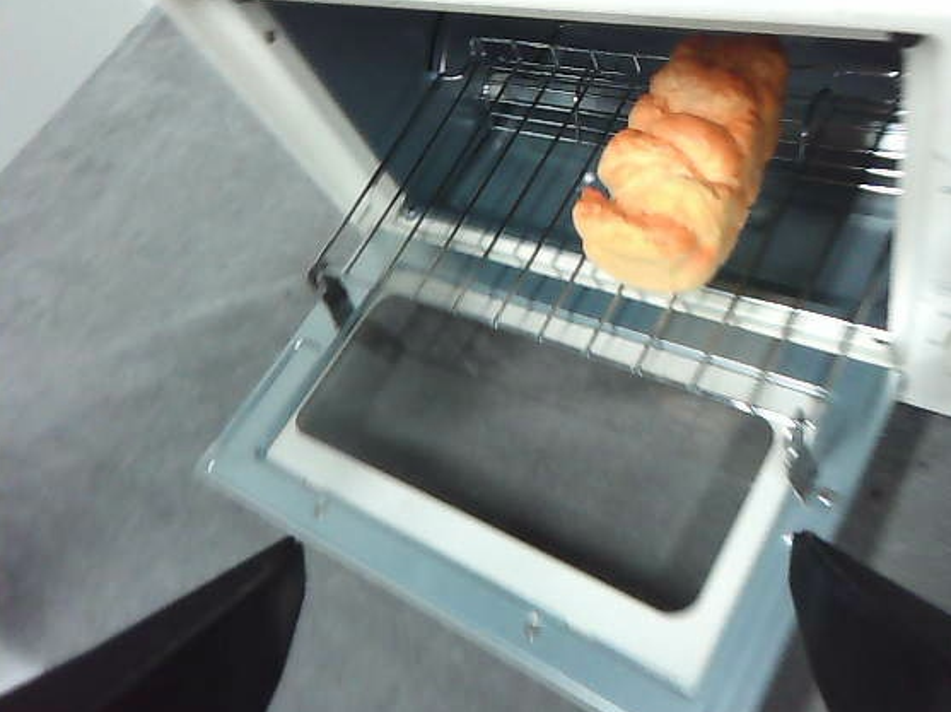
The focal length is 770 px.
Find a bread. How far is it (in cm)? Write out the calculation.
Pixel: (682, 173)
Edges: (628, 122), (757, 192)
Size in pixels = sqrt((757 - 628)^2 + (192 - 122)^2) = 147 px
True size: about 5.5 cm
Depth = focal length * true size / size in pixels = 770 * 5.5 / 147 = 28.8 cm
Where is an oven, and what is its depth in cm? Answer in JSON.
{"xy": [576, 461], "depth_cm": 36.7}
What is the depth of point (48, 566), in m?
0.45
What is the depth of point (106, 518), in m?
0.45
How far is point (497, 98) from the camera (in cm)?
45.1
